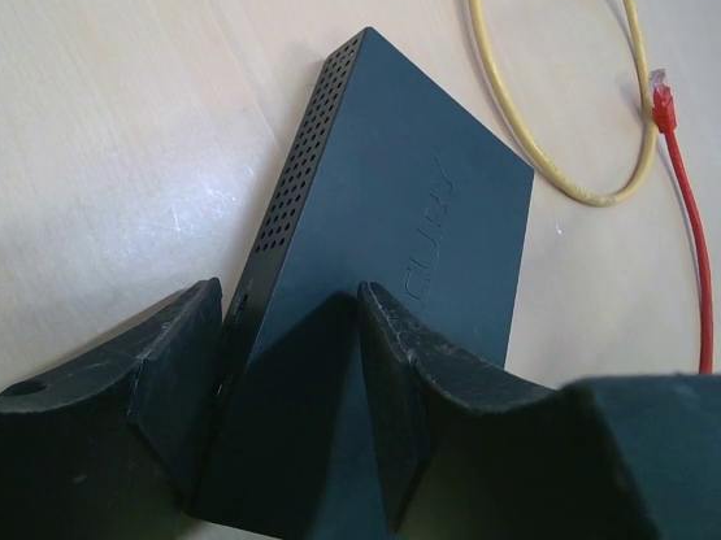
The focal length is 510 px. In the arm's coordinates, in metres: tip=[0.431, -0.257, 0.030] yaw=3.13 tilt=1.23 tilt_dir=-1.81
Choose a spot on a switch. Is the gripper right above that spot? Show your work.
Switch: at (411, 216)
Going straight down, the gripper lands at: (289, 291)
Offset right in the picture ≈ 0.040 m
Offset up in the picture ≈ 0.026 m
Picture right, in the arm's axes = (cos(yaw), sin(yaw)) = (cos(3.13), sin(3.13)) = (-1.000, 0.012)
Picture up, in the arm's axes = (-sin(yaw), cos(yaw)) = (-0.012, -1.000)
Move = offset right * picture right + offset up * picture up = 0.040 * (-1.000, 0.012) + 0.026 * (-0.012, -1.000) = (-0.040, -0.026) m
Target = tip + move = (0.431, -0.257) + (-0.040, -0.026) = (0.391, -0.283) m
Distance to move = sqrt((-0.040)^2 + (-0.026)^2) = 0.048 m
Lined up (within 0.02 m)? 0.048 >= 0.02, so no
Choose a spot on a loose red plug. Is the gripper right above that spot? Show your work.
Loose red plug: at (664, 105)
Going straight down, the gripper lands at: (289, 291)
Offset right in the picture ≈ 0.287 m
Offset up in the picture ≈ 0.147 m
Picture right, in the arm's axes = (cos(yaw), sin(yaw)) = (cos(3.13), sin(3.13)) = (-1.000, 0.012)
Picture up, in the arm's axes = (-sin(yaw), cos(yaw)) = (-0.012, -1.000)
Move = offset right * picture right + offset up * picture up = 0.287 * (-1.000, 0.012) + 0.147 * (-0.012, -1.000) = (-0.289, -0.144) m
Target = tip + move = (0.431, -0.257) + (-0.289, -0.144) = (0.142, -0.401) m
Distance to move = sqrt((-0.289)^2 + (-0.144)^2) = 0.323 m
Lined up (within 0.02 m)? 0.323 >= 0.02, so no
